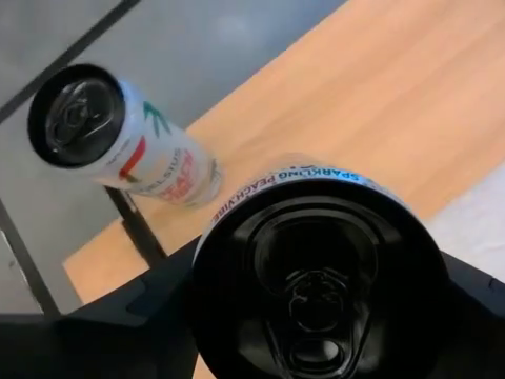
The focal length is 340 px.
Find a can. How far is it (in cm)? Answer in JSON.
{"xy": [103, 137], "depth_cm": 16.3}
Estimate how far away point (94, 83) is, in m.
0.167
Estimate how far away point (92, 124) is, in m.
0.165
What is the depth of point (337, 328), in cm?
7.8
